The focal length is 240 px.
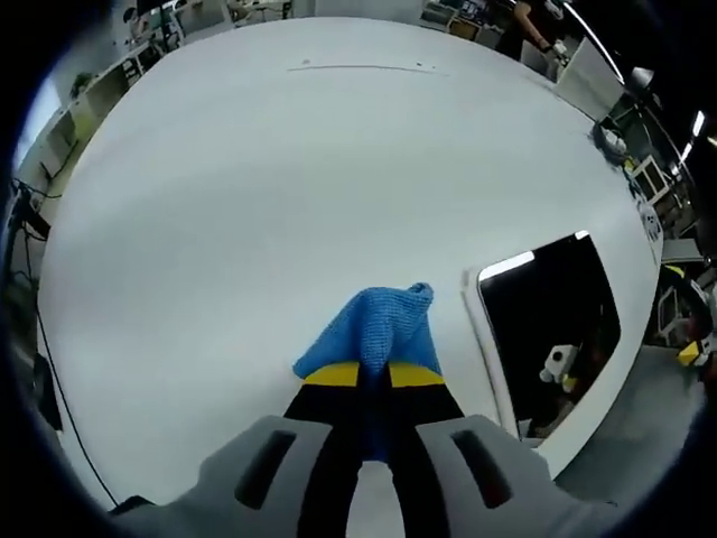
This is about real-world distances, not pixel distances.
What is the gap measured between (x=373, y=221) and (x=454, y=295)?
0.255ft

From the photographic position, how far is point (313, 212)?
0.550 feet

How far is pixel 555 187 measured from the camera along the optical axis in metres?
0.239

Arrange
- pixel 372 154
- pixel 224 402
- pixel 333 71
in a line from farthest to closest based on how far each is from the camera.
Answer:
pixel 333 71 > pixel 372 154 > pixel 224 402

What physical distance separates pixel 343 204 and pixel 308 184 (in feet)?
0.115

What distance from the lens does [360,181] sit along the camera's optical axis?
18.4 centimetres

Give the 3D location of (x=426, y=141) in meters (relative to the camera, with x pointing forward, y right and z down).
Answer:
(0.218, 0.060, -0.131)

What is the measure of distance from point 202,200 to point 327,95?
197mm

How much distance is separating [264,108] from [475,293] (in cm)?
29.7

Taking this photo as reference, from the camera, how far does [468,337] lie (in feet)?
0.478

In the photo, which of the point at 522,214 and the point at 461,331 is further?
the point at 522,214

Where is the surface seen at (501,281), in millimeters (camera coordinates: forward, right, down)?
(162, 102, 11)

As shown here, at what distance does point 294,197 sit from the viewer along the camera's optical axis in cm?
17.1

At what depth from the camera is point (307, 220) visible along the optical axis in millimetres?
165

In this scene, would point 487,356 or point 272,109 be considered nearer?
point 487,356

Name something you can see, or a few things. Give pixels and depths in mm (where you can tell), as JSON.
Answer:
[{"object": "mirror", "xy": [549, 325]}, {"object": "blue cleaning cloth", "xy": [379, 328], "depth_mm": 112}]

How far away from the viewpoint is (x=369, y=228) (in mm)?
167

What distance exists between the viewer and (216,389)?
114 mm
